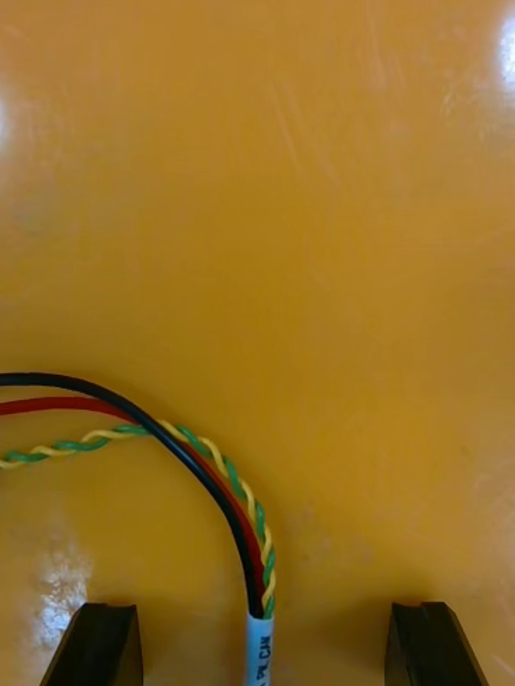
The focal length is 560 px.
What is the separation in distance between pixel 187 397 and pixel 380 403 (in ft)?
0.105

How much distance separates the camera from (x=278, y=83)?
81 millimetres

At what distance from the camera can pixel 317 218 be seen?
0.281 ft

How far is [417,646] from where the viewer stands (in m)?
0.087

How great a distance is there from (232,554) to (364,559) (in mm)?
24

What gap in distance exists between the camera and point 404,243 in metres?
0.086

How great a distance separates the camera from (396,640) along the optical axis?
3.61 inches

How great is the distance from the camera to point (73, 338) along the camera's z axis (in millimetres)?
90

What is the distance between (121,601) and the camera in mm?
101

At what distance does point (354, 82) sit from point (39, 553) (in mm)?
95

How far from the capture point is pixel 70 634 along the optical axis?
0.091 m

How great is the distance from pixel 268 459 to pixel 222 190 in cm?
4.5

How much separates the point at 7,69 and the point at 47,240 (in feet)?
0.082

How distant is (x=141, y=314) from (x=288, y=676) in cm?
7.4

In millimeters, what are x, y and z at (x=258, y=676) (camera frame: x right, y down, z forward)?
(0, 62, 101)

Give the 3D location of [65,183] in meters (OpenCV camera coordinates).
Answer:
(-0.029, -0.024, 0.085)

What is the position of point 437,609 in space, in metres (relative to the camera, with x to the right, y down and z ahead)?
(0.032, 0.047, 0.096)

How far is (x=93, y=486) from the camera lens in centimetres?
9.6
